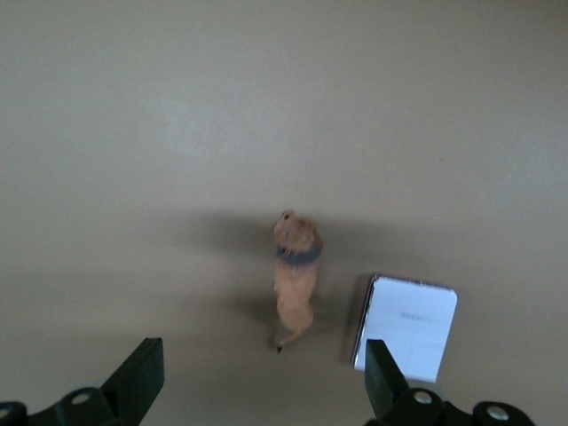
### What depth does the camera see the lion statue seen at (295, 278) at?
Approximately 236 millimeters.

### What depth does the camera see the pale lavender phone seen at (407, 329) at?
Approximately 299 millimeters.

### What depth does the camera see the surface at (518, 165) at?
Approximately 298 millimeters.

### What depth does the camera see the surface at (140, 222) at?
Approximately 283 millimeters.

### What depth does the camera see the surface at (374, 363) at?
Approximately 132 millimeters.

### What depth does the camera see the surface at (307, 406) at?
Approximately 313 millimeters.

